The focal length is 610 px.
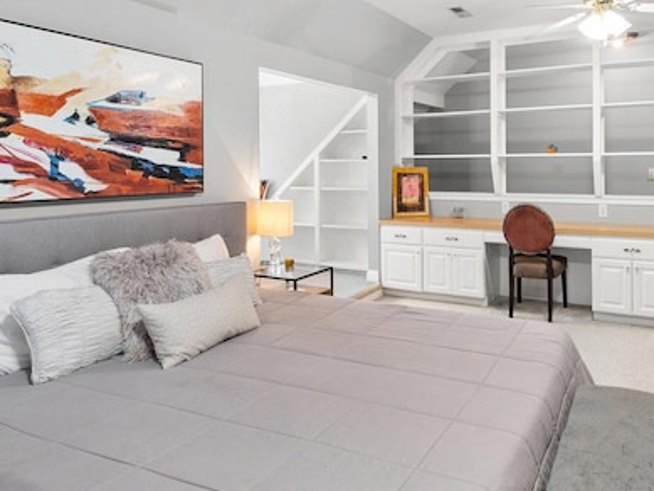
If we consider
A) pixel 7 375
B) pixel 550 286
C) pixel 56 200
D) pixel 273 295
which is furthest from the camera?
pixel 550 286

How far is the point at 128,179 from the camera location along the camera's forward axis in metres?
3.11

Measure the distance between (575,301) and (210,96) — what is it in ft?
12.5

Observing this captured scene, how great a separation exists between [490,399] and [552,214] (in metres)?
4.16

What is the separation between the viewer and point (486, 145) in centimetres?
668

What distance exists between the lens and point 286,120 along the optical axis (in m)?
6.86

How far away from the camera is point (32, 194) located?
8.69 ft

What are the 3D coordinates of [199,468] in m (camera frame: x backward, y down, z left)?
(-1.47, 0.53, 0.31)

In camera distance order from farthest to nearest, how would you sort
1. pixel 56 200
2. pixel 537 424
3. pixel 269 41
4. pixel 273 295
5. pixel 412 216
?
pixel 412 216, pixel 269 41, pixel 273 295, pixel 56 200, pixel 537 424

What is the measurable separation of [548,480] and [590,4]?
3.33 m

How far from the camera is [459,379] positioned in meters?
2.08

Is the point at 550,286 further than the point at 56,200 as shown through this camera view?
Yes

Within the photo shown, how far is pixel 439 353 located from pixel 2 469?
1500 mm

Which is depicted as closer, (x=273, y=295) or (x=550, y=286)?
(x=273, y=295)

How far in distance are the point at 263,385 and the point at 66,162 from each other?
152 centimetres

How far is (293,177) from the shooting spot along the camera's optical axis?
6.89 metres

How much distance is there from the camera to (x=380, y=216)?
5996 mm

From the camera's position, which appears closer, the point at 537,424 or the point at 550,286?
the point at 537,424

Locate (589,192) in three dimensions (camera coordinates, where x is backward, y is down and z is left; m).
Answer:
(-6.08, -0.53, -2.59)

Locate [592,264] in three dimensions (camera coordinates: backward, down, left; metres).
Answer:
(-5.01, 0.15, -2.15)

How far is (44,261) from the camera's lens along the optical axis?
2.61 meters

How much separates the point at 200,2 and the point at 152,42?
42 centimetres

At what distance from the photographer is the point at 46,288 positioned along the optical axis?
235 centimetres
